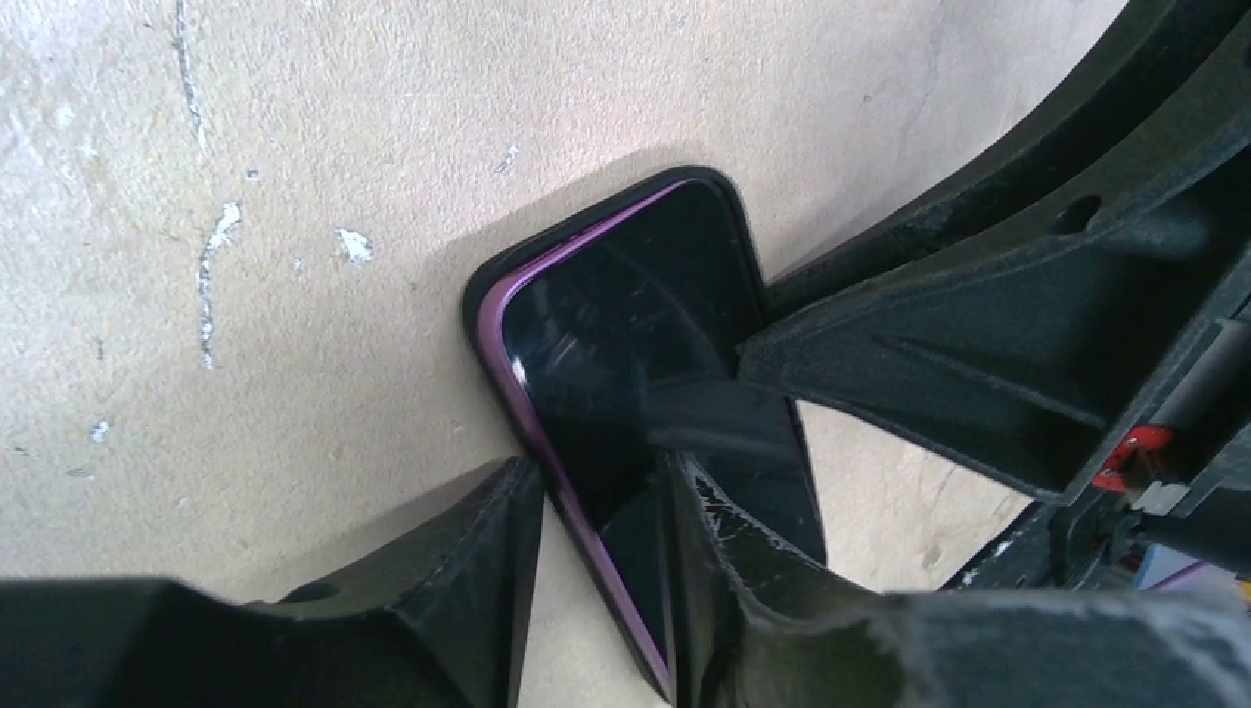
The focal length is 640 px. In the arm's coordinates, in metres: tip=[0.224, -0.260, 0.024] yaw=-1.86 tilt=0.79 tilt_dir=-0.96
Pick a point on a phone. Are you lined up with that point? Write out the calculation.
Phone: at (614, 309)
Going straight down, the gripper lands at: (592, 460)
Error right in the picture ≈ 0.006 m
Error up in the picture ≈ 0.036 m
Picture right, in the arm's axes = (cos(yaw), sin(yaw)) = (cos(-1.86), sin(-1.86)) = (-0.285, -0.958)
Picture up, in the arm's axes = (-sin(yaw), cos(yaw)) = (0.958, -0.285)
Move = error right × picture right + error up × picture up = 0.006 × (-0.285, -0.958) + 0.036 × (0.958, -0.285) = (0.033, -0.016) m
Goal = tip + move = (0.224, -0.260) + (0.033, -0.016) = (0.257, -0.276) m
Distance to move = √(0.033² + (-0.016)²) = 0.037 m
Lined up (within 0.02 m)? 0.037 ≥ 0.02, so no
